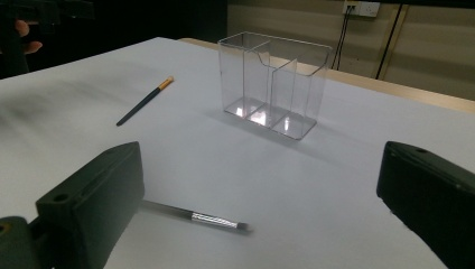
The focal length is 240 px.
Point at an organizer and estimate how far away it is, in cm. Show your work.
Position in the image: (264, 103)
Edge pixels: (220, 75), (321, 94)
Apparent size = sqrt((321 - 220)^2 + (94 - 75)^2) = 103 px
Physical size: about 13.1 cm
Depth = focal length * physical size / apparent size = 240 * 13.1 / 103 = 30.5 cm
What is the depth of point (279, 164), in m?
0.27
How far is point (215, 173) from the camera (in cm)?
25.7
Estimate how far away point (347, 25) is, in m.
1.35
